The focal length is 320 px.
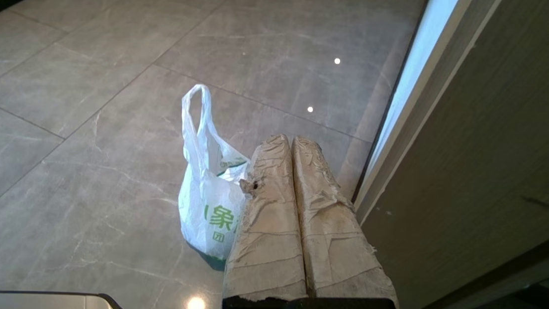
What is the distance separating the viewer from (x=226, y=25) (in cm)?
135.2

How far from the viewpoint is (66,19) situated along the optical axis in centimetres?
131.2

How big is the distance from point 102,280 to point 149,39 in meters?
0.94

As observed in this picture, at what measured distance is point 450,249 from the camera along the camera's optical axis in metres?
0.45

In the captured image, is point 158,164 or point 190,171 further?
point 158,164

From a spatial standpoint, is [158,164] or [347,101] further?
[347,101]

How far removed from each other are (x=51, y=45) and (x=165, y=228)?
943 millimetres

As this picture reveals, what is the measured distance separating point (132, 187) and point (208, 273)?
32.1cm

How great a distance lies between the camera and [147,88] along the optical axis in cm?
108.5

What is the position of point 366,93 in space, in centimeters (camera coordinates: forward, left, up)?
(114.3, -31.9, 21.1)

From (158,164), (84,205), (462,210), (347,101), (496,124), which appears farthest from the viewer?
(347,101)

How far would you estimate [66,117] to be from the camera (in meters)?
0.98

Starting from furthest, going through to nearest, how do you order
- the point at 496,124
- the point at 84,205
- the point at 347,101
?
1. the point at 347,101
2. the point at 84,205
3. the point at 496,124

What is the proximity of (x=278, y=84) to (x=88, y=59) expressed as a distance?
707 millimetres

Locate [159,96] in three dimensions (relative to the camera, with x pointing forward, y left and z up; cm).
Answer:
(106.5, 38.5, 19.4)

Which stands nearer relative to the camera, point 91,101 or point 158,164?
point 158,164

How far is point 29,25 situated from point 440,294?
165.9 centimetres

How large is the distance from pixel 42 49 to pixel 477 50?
1.42 meters

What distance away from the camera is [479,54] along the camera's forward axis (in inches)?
10.21

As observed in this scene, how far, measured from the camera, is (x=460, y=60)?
0.27 metres

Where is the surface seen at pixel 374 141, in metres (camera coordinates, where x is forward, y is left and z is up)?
(1.025, -0.313, 0.040)

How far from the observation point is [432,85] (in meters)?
0.32

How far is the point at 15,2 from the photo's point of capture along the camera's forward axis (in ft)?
4.47
